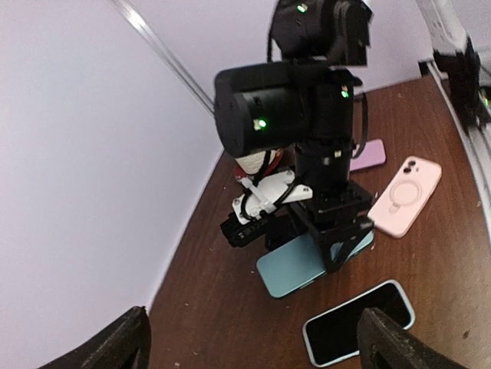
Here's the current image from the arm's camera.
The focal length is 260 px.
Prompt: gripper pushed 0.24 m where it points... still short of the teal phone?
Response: No

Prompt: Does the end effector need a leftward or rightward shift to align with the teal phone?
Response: Right

